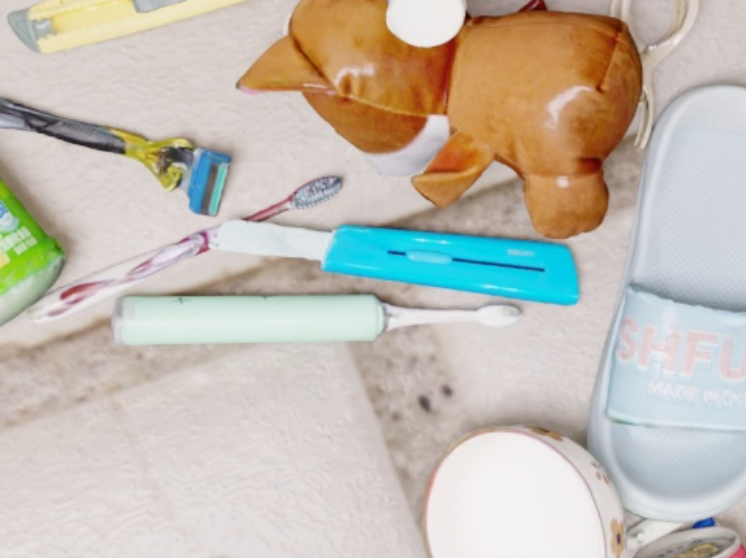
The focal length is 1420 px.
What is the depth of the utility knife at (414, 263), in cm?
78.0
